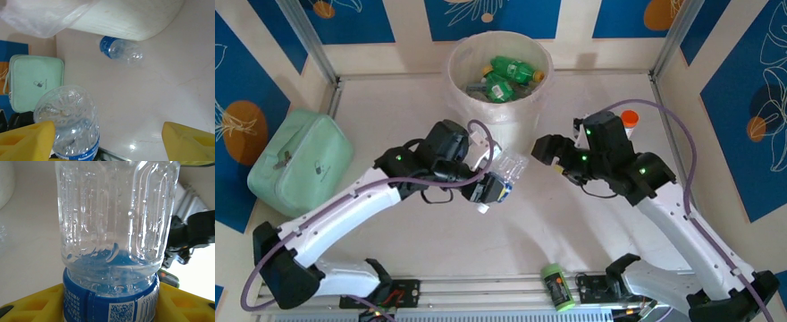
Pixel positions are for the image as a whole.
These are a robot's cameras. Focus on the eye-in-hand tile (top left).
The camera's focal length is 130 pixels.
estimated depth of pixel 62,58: 27.3 inches
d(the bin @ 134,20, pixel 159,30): 4.1 inches
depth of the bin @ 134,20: 9.3 inches
